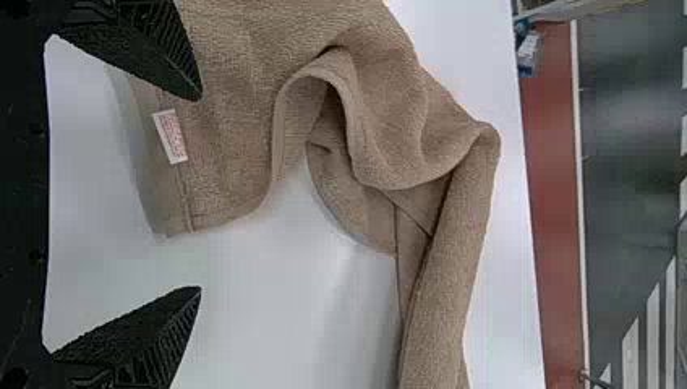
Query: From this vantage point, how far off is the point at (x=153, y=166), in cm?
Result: That's 19.0 cm.
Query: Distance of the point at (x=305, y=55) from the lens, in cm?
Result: The camera is 21.4 cm from the point at (x=305, y=55).
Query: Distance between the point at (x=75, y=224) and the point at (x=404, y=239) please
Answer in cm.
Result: I'd say 23.0 cm.
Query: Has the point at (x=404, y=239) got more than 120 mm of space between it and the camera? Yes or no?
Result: Yes.
